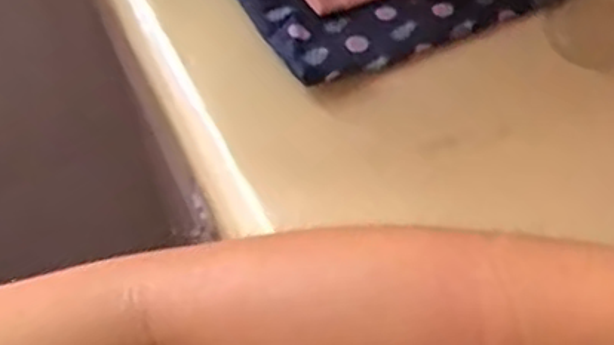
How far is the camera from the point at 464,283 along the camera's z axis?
264 mm

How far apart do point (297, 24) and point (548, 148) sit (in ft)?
0.462

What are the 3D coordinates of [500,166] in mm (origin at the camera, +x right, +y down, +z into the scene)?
(94, -3, 408)

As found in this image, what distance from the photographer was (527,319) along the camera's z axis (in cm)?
25.4

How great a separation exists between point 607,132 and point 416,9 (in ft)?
0.395

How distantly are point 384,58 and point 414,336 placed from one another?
8.10 inches

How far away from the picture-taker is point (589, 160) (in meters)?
0.418

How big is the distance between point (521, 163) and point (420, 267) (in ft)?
0.524

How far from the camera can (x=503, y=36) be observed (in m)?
0.445

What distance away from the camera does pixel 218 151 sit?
39.0 cm

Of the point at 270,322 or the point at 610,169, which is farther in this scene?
the point at 610,169

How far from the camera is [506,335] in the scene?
25.2cm

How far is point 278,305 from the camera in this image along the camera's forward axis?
270 mm

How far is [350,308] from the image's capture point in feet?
0.876

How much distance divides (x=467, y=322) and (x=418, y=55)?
206mm

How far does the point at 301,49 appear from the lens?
0.418m

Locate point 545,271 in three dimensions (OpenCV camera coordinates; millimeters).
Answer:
(75, 31, 265)

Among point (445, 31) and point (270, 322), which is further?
point (445, 31)

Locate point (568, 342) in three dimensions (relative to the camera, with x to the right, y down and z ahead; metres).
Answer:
(0.078, 0.051, 0.249)

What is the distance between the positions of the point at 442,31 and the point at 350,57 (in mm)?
51
